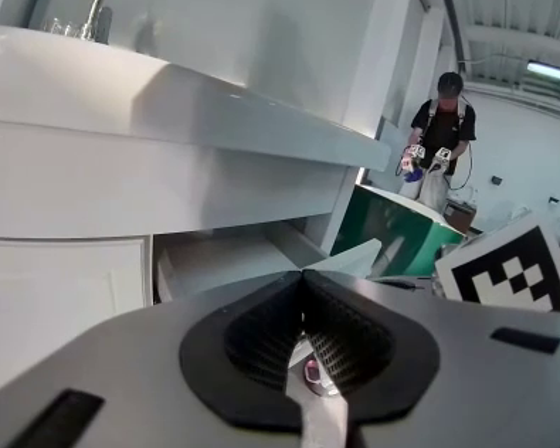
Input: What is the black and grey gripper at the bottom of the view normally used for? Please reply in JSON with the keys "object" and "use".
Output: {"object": "gripper", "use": "grasping and holding objects"}
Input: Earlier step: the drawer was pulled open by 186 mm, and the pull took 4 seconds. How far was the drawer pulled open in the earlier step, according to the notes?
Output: 186 mm
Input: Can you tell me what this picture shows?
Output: A gripper with black fingers is in front of white cabinetry with an open drawer, while a person in dark clothing stands in the background.
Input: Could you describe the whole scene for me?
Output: The view looks over a gripper with dark, textured fingers toward a white counter and cabinets, with an open compartment below the countertop. To the right are a green surface and a black-and-white square-patterned marker. Behind them, a person in a black top and light trousers stands looking down at equipment in their hands, in a room with white walls and a bright ceiling light.
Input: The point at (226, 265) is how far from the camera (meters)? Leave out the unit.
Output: 0.354
